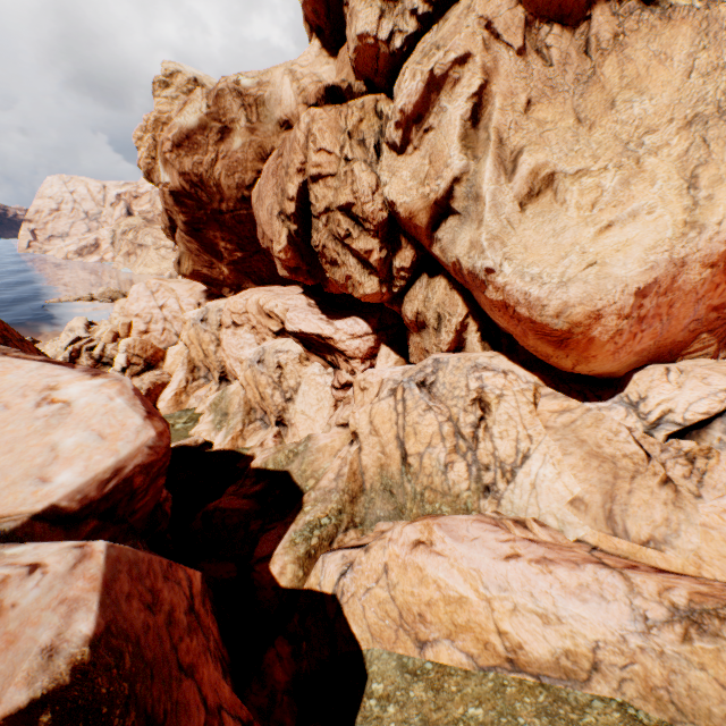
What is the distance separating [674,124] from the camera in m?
12.2

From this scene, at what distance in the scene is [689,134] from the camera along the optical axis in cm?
1195

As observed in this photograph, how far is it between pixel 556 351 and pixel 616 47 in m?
12.6

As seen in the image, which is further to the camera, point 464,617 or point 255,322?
point 255,322

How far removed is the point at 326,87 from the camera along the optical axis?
1800 cm

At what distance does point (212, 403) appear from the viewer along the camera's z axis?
29172 mm

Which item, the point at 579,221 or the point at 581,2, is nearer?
the point at 579,221

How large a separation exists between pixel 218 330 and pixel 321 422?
1507cm

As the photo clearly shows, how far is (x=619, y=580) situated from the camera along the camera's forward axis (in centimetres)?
815

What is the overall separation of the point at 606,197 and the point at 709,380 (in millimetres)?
6459

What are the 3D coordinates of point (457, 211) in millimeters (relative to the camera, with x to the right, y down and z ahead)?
(3364, -5378, 12891)

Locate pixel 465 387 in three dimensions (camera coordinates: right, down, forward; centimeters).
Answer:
(376, 89, 1330)

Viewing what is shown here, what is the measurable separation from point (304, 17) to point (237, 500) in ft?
88.0

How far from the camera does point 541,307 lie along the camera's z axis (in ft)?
33.7

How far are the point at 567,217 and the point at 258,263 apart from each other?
2485cm

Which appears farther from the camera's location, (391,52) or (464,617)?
(391,52)

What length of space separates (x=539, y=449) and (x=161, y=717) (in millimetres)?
11463

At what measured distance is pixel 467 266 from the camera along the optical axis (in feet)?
38.7

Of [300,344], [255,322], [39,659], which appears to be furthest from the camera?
[255,322]

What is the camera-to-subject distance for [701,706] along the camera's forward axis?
6.30 m

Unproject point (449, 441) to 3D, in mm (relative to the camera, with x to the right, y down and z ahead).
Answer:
(3078, 2796, 12875)

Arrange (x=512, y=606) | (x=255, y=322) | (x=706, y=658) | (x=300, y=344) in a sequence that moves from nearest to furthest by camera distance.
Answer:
(x=706, y=658)
(x=512, y=606)
(x=300, y=344)
(x=255, y=322)

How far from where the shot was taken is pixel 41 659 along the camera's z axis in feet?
14.2
